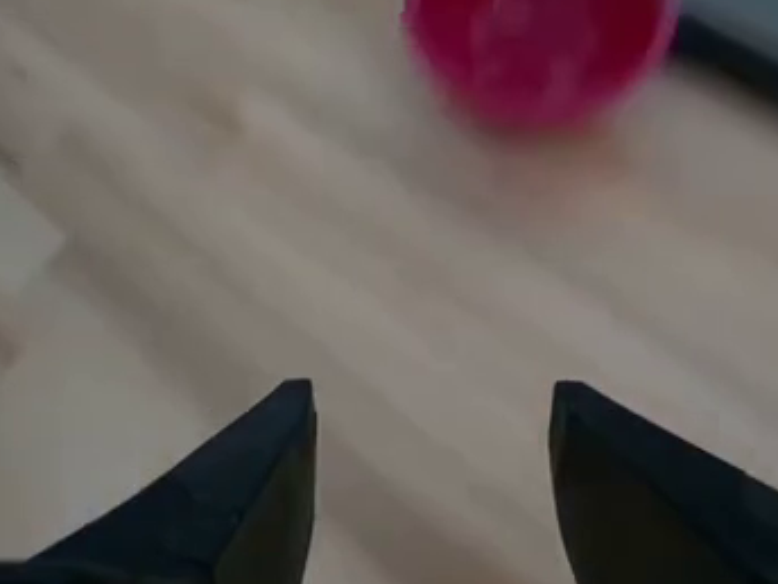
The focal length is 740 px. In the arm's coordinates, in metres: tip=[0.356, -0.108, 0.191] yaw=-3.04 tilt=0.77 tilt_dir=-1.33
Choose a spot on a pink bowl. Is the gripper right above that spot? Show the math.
Pink bowl: pixel (539, 14)
Where the gripper would land: (454, 521)
Gap right in the picture ≈ 0.051 m
Gap up in the picture ≈ 0.229 m
Picture right, in the arm's axes = (cos(yaw), sin(yaw)) = (cos(-3.04), sin(-3.04)) = (-0.995, -0.101)
Picture up, in the arm's axes = (-sin(yaw), cos(yaw)) = (0.101, -0.995)
Move = gap right × picture right + gap up × picture up = 0.051 × (-0.995, -0.101) + 0.229 × (0.101, -0.995) = (-0.028, -0.233) m
Goal = tip + move = (0.356, -0.108) + (-0.028, -0.233) = (0.328, -0.341) m
Distance to move = √((-0.028)² + (-0.233)²) = 0.235 m
Lined up (within 0.02 m)? 0.235 ≥ 0.02, so no
